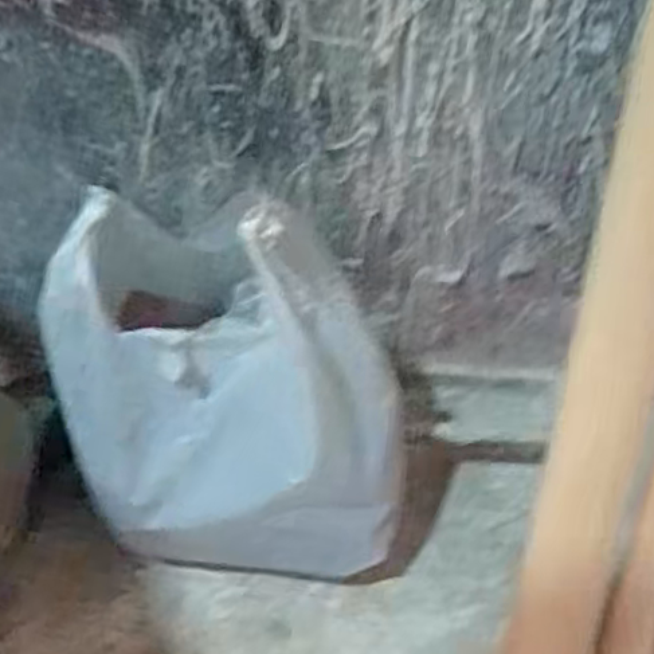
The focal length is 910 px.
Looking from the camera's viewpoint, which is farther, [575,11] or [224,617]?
[224,617]

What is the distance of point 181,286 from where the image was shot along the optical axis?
576mm

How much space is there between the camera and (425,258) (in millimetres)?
586

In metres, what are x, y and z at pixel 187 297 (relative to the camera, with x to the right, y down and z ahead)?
(-0.089, -0.020, 0.581)

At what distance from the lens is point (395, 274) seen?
0.60 metres

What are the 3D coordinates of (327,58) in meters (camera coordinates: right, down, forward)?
(0.000, -0.146, 0.484)

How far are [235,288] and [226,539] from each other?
153 millimetres

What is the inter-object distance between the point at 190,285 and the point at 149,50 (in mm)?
152

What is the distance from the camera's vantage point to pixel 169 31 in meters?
0.49

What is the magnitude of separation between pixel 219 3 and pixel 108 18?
6.2cm

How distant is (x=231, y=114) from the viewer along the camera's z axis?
0.52 meters

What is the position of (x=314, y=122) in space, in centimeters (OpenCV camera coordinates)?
(-0.7, -11.7, 51.3)

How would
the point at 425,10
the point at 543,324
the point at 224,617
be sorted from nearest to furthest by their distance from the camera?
the point at 425,10 → the point at 224,617 → the point at 543,324

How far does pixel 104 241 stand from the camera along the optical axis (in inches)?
22.22

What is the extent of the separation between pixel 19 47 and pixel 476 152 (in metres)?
0.27

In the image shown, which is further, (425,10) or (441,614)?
(441,614)

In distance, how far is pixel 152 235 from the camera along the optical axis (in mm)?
554

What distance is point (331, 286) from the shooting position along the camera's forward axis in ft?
1.59

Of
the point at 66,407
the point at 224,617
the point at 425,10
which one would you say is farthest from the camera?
the point at 224,617

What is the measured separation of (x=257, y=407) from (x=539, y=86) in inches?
9.18

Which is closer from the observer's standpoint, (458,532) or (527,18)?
(527,18)

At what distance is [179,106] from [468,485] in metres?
0.31

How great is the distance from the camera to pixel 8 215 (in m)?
0.58
